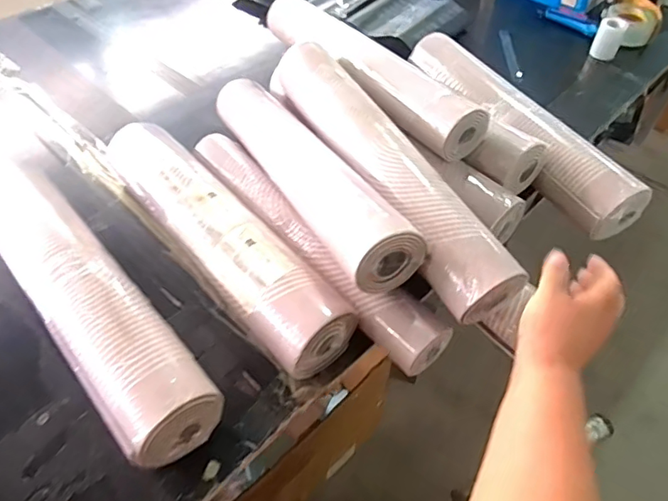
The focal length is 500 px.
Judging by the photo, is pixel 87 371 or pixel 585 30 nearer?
pixel 87 371

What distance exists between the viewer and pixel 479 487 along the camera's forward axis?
41.2 cm

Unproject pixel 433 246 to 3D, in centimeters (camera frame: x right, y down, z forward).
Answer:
(11.5, -0.5, 57.7)

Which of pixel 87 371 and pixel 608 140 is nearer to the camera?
pixel 87 371

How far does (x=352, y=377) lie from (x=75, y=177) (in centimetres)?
69.3

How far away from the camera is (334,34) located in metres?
0.941

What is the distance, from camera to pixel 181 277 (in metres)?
0.718

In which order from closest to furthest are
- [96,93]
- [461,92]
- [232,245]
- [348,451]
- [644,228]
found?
[232,245]
[461,92]
[96,93]
[348,451]
[644,228]

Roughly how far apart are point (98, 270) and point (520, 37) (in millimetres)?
1179

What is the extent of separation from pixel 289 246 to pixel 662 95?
225.5 cm

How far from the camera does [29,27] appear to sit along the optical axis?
122.8 centimetres

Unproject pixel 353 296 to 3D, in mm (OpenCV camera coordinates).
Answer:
(24, 57, 619)

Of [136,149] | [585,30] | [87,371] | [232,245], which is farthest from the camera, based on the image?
[585,30]

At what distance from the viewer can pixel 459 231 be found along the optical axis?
0.575m

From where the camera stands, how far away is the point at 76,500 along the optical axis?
1.753ft

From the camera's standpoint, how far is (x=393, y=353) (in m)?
0.586

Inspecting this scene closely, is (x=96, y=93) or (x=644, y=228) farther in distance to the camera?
(x=644, y=228)

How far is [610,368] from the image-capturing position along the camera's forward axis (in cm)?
188.9

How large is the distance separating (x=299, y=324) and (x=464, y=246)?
206 millimetres

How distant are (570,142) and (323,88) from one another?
1.282ft

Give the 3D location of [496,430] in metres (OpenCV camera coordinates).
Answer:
(0.141, 0.157, 0.437)

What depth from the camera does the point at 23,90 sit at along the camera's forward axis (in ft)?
3.463

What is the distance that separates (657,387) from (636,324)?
0.802 ft
